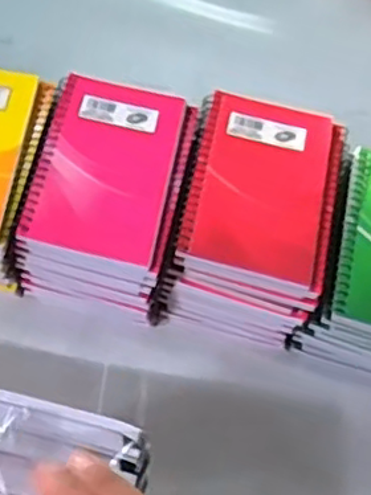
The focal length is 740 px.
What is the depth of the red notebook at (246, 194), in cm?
46.9
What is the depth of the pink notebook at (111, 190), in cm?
47.0
